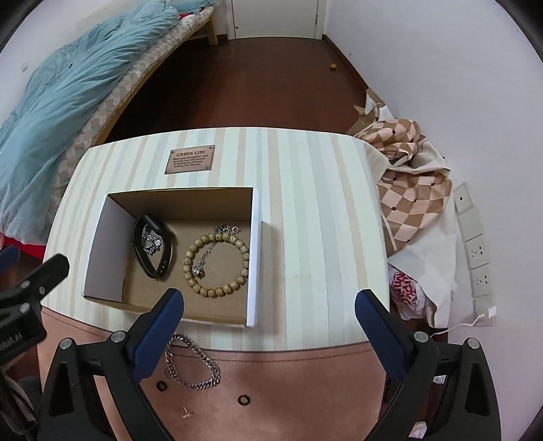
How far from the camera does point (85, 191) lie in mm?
280

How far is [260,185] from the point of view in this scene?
10.87 inches

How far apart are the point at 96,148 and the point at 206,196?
355mm

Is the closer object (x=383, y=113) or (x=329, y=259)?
(x=329, y=259)

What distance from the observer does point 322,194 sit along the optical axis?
0.889 feet

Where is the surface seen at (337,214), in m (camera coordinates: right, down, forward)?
(0.082, -0.008, 0.260)

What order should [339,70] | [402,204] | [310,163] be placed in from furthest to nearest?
[339,70]
[402,204]
[310,163]

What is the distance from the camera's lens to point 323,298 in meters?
0.218

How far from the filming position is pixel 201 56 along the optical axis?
1.378 meters

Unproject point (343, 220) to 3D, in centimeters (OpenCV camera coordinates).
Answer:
(8.9, -0.1, 25.6)

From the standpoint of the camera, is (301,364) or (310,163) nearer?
(301,364)

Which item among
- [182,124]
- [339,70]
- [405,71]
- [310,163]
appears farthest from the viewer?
[339,70]

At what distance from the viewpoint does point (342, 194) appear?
27.2 centimetres

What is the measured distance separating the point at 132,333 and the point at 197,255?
0.574 feet

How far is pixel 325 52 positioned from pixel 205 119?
51.61 inches

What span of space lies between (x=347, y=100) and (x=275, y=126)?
517 mm

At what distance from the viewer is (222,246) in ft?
0.785

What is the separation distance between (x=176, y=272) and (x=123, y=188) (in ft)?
0.571

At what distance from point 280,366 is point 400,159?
2.080 feet

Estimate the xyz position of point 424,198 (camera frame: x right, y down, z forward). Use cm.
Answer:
(45.4, -7.2, 51.7)

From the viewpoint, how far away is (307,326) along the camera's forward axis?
8.09 inches

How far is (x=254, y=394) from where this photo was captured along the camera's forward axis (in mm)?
172

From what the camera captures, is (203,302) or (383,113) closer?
(203,302)
